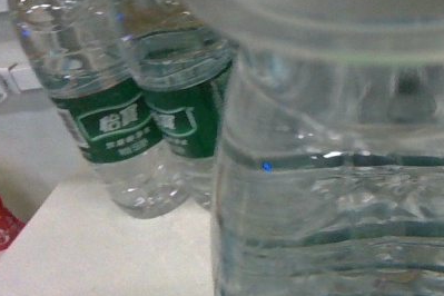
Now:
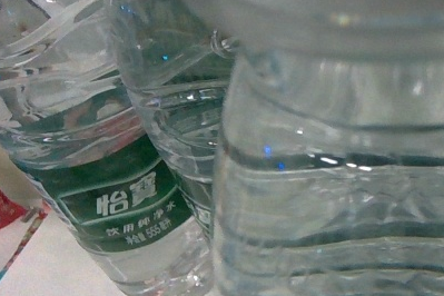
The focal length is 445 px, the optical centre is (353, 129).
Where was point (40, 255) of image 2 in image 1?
[59, 205]
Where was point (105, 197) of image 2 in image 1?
[105, 118]
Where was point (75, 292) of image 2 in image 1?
[86, 220]
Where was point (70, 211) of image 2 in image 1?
[85, 129]
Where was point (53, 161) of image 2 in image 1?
[73, 92]
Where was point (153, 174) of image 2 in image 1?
[135, 105]
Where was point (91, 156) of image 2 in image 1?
[96, 90]
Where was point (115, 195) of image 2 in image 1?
[111, 117]
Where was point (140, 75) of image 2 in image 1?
[121, 33]
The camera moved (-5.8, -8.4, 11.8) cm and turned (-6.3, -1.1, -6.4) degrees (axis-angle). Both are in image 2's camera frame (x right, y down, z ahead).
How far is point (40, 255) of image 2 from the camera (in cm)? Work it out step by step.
In image 1: (59, 205)
Lens distortion: small
Without the rotation = (59, 205) rotated by (6.3, 1.1, 6.4) degrees = (70, 123)
Parallax in y = 123 - 255 = -132 px
Pixels from centre = 123 - 129 = -6 px
Depth = (focal length * move down - pixels from centre * move ahead) / parallax = (445 * (-8.4) - (-6) * 11.8) / (-132) = (-3738 - (-70.8)) / (-132) = -3667.2 / (-132) = 27.8 cm
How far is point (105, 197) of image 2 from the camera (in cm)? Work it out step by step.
In image 1: (105, 118)
Lens distortion: small
Without the rotation = (105, 118) rotated by (6.3, 1.1, 6.4) degrees = (119, 42)
Parallax in y = 42 - 197 = -155 px
Pixels from centre = 42 - 129 = -87 px
Depth = (focal length * move down - pixels from centre * move ahead) / parallax = (445 * (-8.4) - (-87) * 11.8) / (-155) = (-3738 - (-1026.6)) / (-155) = -2711.4 / (-155) = 17.5 cm
